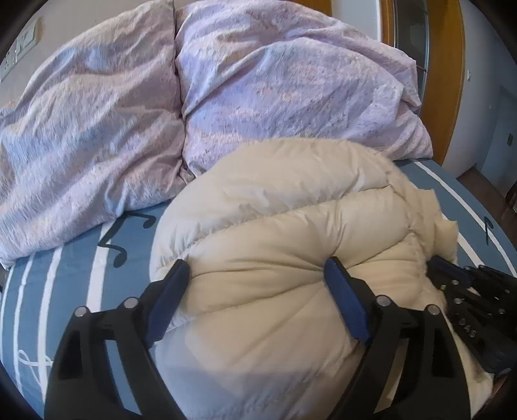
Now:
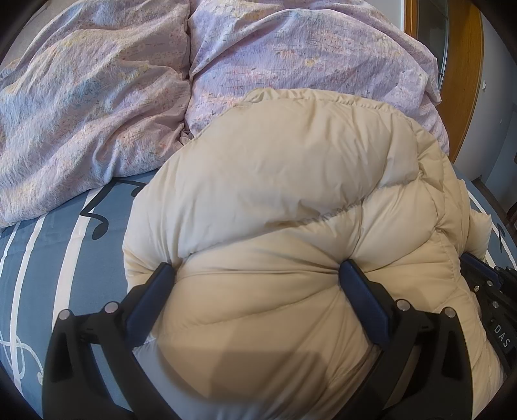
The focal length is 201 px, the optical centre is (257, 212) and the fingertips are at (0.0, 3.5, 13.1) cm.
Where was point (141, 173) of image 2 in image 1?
[149, 207]
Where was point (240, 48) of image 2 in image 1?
[225, 88]
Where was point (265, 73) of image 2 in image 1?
[248, 111]
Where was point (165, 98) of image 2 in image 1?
[163, 140]
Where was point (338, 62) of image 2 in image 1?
[313, 92]
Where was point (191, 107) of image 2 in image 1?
[187, 145]
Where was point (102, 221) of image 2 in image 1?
[121, 251]
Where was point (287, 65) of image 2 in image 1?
[267, 102]
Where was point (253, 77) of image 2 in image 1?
[238, 116]
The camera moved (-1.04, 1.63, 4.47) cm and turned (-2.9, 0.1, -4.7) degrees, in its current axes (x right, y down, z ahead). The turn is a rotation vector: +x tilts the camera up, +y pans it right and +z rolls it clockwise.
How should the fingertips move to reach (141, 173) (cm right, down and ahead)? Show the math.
Match in image 1: (149, 207)
Lens distortion: too large to triangulate
Depth ≈ 23.8 cm
Right of the camera ≈ -16.0 cm
Down from the camera ≈ -5.3 cm
From the fingertips = (right, down, depth) − fingertips = (-16.0, -5.3, 23.8) − (0.0, 3.5, 13.1) = (-16.0, -8.8, 10.7) cm
Would the fingertips close on that exact spot? no
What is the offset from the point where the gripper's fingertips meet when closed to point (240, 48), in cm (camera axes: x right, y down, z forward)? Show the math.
Match in image 1: (225, 88)
Lens distortion: too large to triangulate
Depth ≈ 18.9 cm
Right of the camera ≈ -2.2 cm
Down from the camera ≈ -20.6 cm
From the fingertips = (right, down, depth) − fingertips = (-2.2, -20.6, 18.9) − (0.0, 3.5, 13.1) = (-2.2, -24.1, 5.8) cm
Would the fingertips close on that exact spot? no
